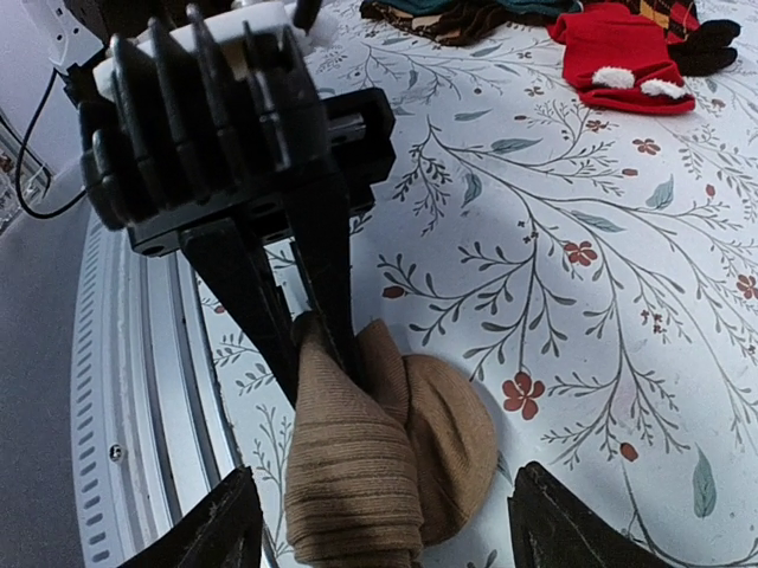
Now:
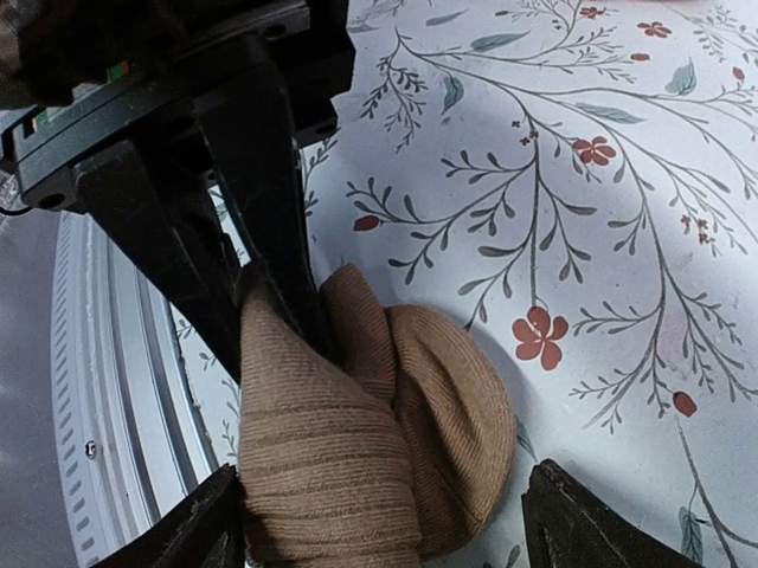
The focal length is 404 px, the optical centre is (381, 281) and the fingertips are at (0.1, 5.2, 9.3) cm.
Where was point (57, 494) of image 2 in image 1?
[67, 489]
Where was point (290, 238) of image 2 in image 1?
[342, 300]
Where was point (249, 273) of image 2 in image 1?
[305, 321]
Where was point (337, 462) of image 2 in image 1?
[368, 460]
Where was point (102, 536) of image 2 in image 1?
[116, 532]
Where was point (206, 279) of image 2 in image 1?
[278, 325]
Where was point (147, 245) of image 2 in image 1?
[237, 297]
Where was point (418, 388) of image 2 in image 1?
[425, 417]
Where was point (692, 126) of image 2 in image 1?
[662, 236]
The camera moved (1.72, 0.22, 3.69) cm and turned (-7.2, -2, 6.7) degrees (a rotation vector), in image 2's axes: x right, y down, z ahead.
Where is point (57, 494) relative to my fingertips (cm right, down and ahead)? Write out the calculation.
Match in image 1: (67, 489)
Lens distortion: too large to triangulate
Estimated depth ≈ 16.4 cm
Right of the camera ≈ -19.4 cm
Down from the camera ≈ 12.7 cm
Offset = (right, down, depth) - fingertips = (-19.4, 12.7, 16.4) - (0.1, 5.2, 9.3) = (-19.5, 7.5, 7.1) cm
Between the fingers? no
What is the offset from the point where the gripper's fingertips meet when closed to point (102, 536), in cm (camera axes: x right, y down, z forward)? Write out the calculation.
Match in image 1: (116, 532)
Lens distortion: too large to triangulate
Estimated depth ≈ 13.9 cm
Right of the camera ≈ -13.8 cm
Down from the camera ≈ 12.7 cm
Offset = (right, down, depth) - fingertips = (-13.8, 12.7, 13.9) - (0.1, 5.2, 9.3) = (-13.9, 7.5, 4.6) cm
Between the fingers? no
